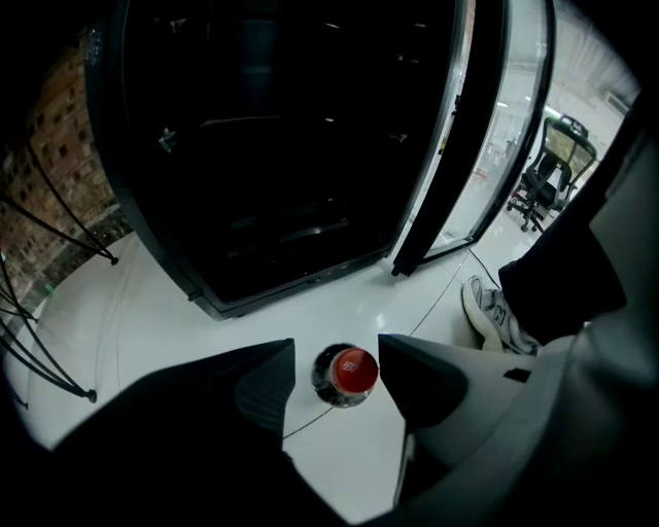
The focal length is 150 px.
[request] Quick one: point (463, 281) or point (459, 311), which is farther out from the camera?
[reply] Point (463, 281).
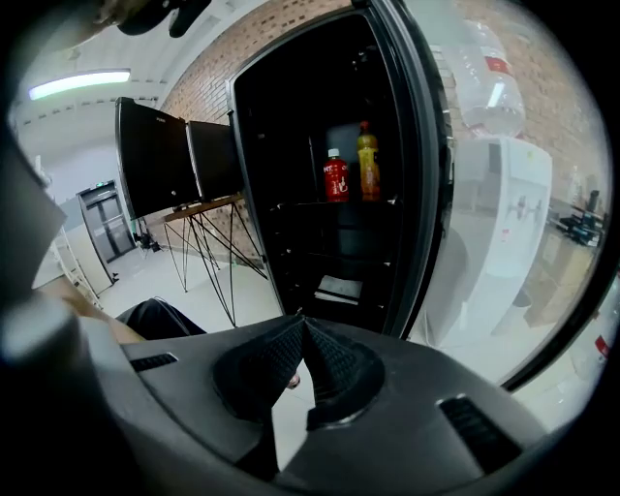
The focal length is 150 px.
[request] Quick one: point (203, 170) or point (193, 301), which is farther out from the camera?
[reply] Point (193, 301).
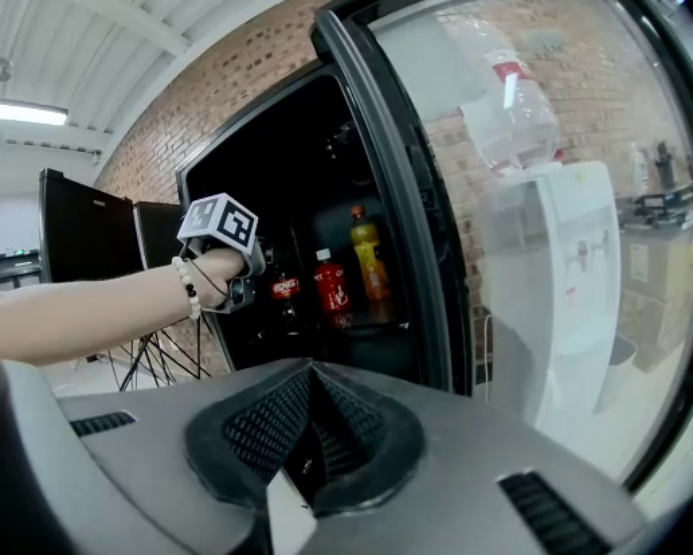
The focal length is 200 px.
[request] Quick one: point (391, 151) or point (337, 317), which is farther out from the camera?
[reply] Point (337, 317).
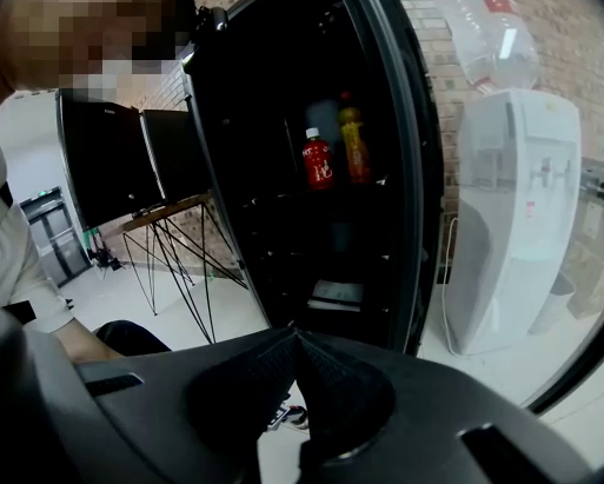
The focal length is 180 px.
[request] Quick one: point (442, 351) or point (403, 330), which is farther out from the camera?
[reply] Point (442, 351).
